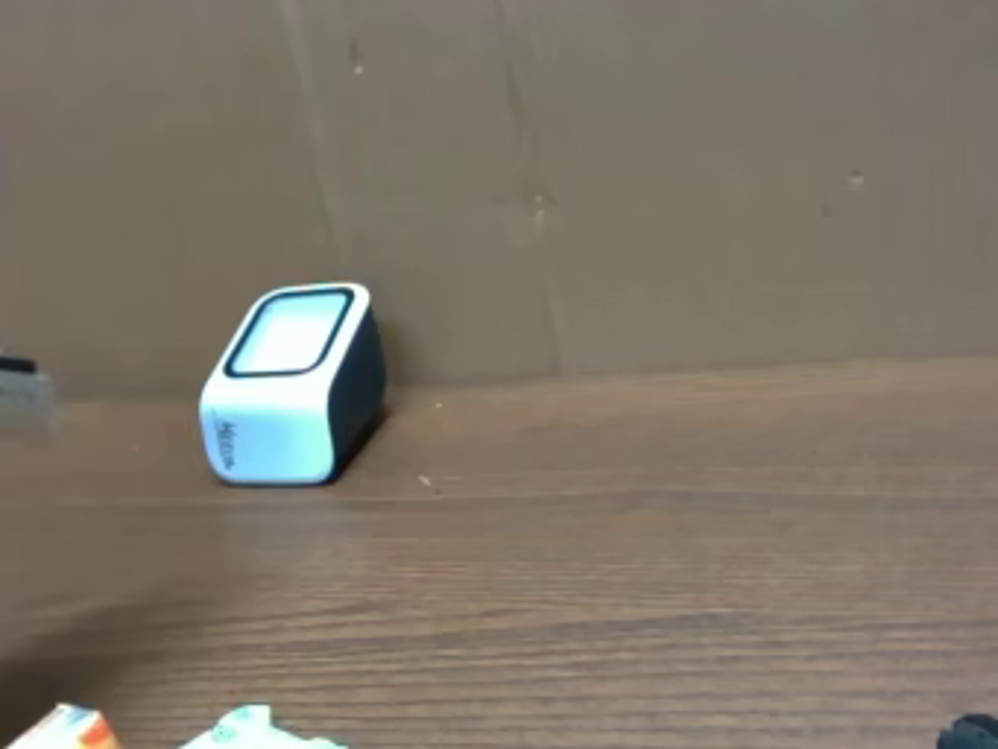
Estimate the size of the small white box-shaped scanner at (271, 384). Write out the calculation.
Real span ~ 11.3 cm
Opposite edges: (206, 384), (384, 384)
Span in the image = 384 - 206 = 178 px
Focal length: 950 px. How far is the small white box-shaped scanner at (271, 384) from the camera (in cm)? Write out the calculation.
Depth = focal length * real span / span in the image = 950 * 11.3 / 178 = 60.3 cm
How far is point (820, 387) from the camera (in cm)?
57.3
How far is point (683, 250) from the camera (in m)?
0.604
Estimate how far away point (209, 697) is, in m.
0.412
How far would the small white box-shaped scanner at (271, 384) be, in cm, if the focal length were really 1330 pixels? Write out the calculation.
Depth = focal length * real span / span in the image = 1330 * 11.3 / 178 = 84.4 cm
